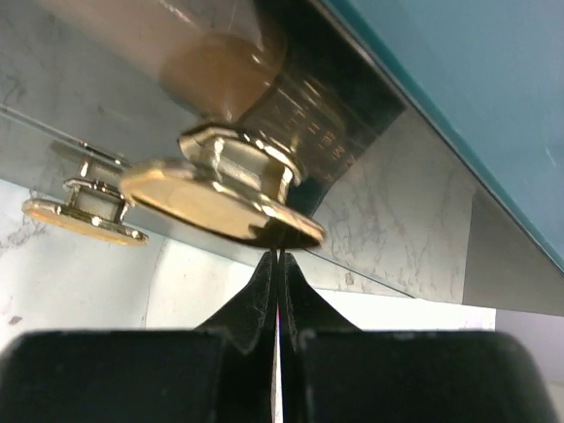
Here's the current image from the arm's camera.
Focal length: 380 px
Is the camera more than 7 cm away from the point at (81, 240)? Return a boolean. True
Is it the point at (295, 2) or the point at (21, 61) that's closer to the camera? point at (295, 2)
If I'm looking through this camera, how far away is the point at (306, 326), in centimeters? 8.0
